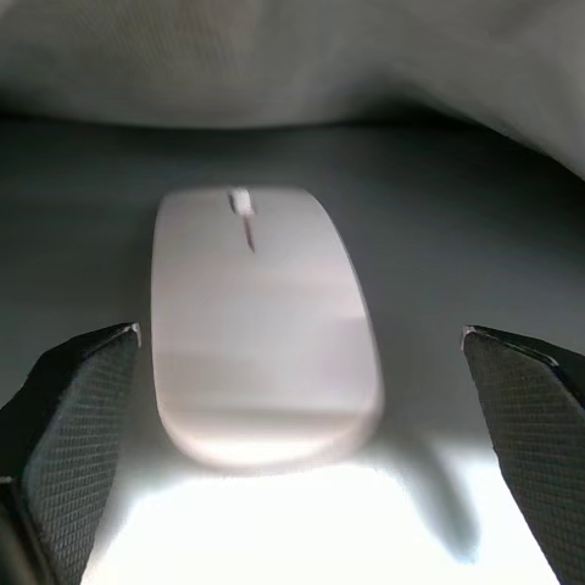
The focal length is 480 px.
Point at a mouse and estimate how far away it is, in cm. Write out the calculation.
Location: (267, 356)
Edge pixels: (151, 335), (368, 317)
Span in pixels = √((368 − 151)² + (335 − 317)²) = 218 px
Physical span ≈ 5.4 cm
Distance from the camera = focal length × physical span / span in pixels = 480 × 5.4 / 218 = 11.9 cm
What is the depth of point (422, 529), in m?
0.10
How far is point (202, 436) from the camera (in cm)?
9.9
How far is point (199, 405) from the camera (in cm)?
10.1
